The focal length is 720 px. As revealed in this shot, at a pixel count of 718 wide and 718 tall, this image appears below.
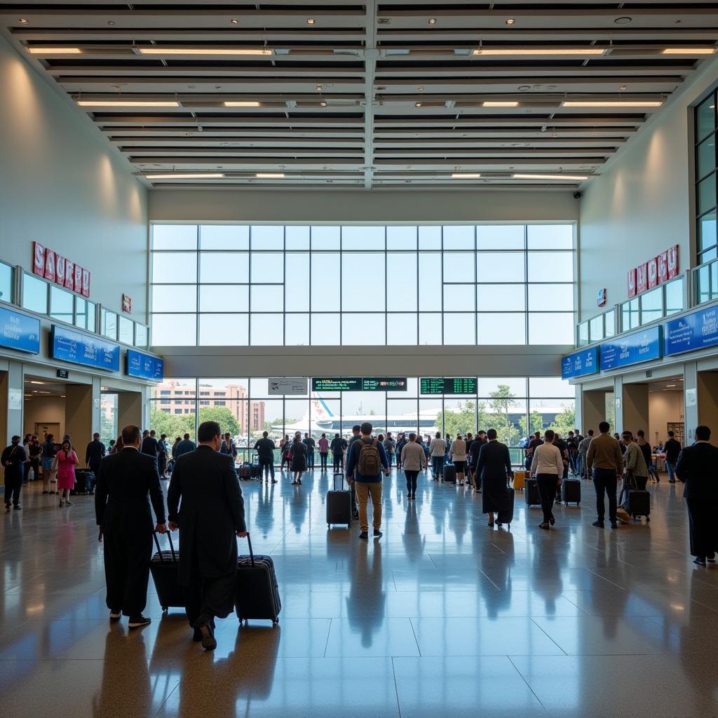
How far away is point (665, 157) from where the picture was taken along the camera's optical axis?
21.9m

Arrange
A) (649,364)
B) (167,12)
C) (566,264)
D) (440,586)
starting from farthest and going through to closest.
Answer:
(566,264) > (649,364) > (167,12) > (440,586)

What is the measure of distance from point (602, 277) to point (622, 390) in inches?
206

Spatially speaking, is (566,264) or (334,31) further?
(566,264)

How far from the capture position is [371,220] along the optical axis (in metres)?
30.6

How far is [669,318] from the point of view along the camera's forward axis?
1966cm

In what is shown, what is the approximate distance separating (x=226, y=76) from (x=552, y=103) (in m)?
9.50

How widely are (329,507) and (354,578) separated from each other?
13.4ft

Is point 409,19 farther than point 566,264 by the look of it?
No

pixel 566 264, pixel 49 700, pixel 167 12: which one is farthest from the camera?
pixel 566 264

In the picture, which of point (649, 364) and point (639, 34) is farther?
point (649, 364)

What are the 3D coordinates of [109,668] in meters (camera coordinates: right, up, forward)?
(-1.67, -2.06, 4.82)

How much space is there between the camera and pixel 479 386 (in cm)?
3092

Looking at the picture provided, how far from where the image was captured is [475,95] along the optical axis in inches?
846

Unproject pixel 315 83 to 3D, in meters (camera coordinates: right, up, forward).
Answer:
(-1.22, 7.67, 20.17)

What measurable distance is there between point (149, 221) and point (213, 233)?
269cm

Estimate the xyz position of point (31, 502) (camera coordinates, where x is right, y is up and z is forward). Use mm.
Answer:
(-7430, -3257, 16438)

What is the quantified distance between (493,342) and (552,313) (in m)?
2.88

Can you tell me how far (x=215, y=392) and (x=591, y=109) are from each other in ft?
60.7

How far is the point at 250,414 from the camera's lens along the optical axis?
1234 inches

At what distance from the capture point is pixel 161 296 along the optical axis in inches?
1225

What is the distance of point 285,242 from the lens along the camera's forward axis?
31.5 metres

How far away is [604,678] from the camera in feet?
15.1
